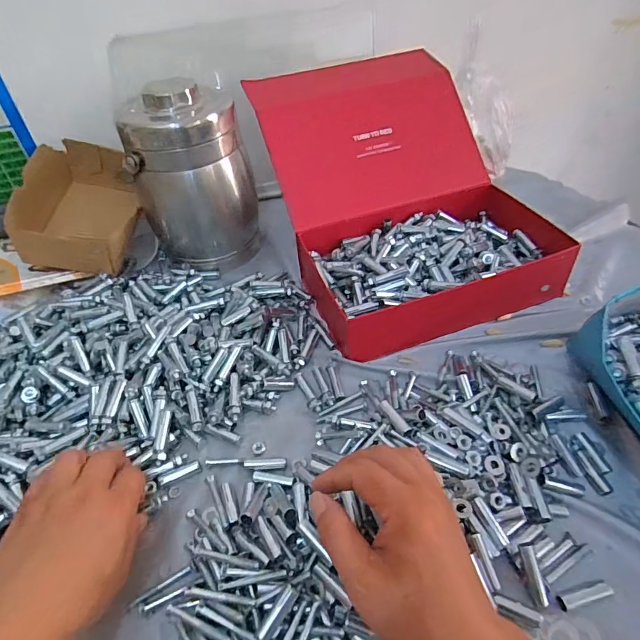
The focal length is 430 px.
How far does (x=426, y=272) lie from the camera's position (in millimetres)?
514

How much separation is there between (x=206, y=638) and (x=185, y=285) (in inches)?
15.62

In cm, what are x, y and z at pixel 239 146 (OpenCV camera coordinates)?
(-10.8, -23.2, 57.0)

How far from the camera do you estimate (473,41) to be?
0.593m

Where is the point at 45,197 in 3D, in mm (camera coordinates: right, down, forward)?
(-406, -181, 631)

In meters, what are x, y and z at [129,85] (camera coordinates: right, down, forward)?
(-0.287, -0.352, 0.642)

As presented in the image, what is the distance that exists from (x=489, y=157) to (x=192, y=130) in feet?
1.570

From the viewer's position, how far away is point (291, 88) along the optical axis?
2.018 ft

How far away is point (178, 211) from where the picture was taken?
0.589 metres

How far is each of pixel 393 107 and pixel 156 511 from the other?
0.582 metres

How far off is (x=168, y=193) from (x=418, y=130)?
1.180 ft

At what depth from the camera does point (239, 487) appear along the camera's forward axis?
1.293 feet

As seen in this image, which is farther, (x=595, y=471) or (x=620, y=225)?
(x=620, y=225)

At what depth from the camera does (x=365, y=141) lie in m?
0.591

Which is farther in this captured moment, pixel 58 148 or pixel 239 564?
pixel 58 148

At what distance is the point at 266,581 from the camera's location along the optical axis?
33.2cm

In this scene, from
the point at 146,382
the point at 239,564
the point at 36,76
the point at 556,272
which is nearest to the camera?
the point at 239,564

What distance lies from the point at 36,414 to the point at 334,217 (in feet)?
1.381

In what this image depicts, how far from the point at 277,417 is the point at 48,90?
582 millimetres

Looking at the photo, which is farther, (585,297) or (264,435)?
(585,297)

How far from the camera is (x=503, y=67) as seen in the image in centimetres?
138.0

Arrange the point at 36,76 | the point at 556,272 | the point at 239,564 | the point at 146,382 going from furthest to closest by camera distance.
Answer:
the point at 36,76
the point at 556,272
the point at 146,382
the point at 239,564

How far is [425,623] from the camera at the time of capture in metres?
0.234
